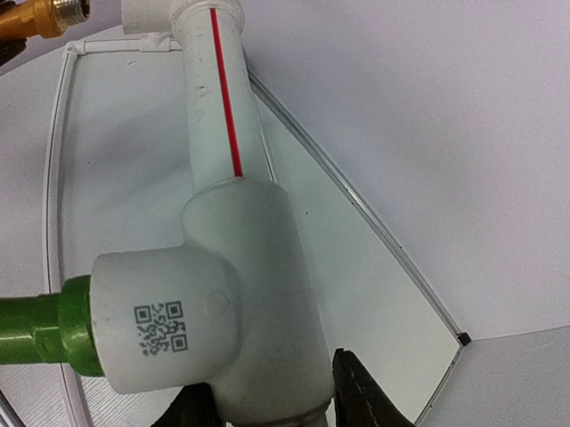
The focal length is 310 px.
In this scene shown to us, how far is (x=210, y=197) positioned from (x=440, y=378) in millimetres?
676

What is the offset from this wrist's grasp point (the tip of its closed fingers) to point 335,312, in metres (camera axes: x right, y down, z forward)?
(0.095, 0.118, 0.410)

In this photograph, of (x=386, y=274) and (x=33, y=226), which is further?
(x=386, y=274)

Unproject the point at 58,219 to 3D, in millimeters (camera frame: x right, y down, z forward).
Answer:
(-345, 8, 397)

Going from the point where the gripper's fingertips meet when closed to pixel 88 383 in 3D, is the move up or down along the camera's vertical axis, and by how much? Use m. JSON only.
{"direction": "down", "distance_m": 0.188}

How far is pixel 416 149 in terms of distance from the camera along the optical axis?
49.1cm

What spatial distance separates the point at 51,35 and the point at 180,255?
0.411ft

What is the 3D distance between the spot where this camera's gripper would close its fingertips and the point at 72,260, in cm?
42.6

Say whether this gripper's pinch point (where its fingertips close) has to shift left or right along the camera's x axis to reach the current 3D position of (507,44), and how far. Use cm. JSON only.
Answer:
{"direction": "right", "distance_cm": 30.2}

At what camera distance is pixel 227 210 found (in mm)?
79

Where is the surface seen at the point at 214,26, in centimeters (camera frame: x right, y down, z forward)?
(-2.6, -7.6, 10.7)

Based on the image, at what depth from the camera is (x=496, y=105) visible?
1.131ft

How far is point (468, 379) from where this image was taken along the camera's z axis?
0.49 meters

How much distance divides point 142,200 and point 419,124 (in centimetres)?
47.0

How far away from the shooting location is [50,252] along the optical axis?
1.230ft

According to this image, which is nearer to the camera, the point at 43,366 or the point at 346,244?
the point at 43,366

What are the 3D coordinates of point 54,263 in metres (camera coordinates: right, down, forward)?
(-0.335, 0.074, 0.372)

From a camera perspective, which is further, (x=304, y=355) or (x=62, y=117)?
(x=62, y=117)

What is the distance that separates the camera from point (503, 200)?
0.41 m

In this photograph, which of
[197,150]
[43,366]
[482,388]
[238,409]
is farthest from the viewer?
[482,388]

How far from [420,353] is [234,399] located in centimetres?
60.5

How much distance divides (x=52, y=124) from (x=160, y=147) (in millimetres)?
221

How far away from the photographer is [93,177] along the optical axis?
17.42 inches

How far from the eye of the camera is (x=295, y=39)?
536 millimetres

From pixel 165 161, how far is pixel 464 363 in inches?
29.42

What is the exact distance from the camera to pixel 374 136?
0.54 m

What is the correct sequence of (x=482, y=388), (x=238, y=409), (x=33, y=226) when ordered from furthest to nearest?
1. (x=482, y=388)
2. (x=33, y=226)
3. (x=238, y=409)
